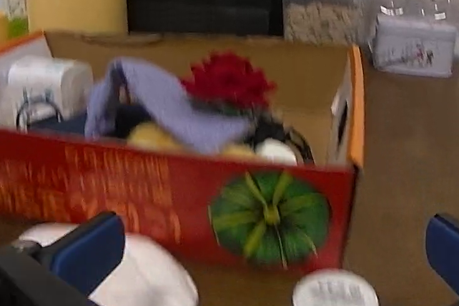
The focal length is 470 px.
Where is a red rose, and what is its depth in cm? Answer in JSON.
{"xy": [225, 80], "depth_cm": 28.2}
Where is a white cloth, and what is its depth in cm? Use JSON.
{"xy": [149, 291], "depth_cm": 19.8}
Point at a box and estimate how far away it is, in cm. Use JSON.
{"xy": [34, 175], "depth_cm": 23.1}
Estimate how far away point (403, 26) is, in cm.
56.6
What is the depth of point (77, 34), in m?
0.444
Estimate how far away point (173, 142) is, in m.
0.245
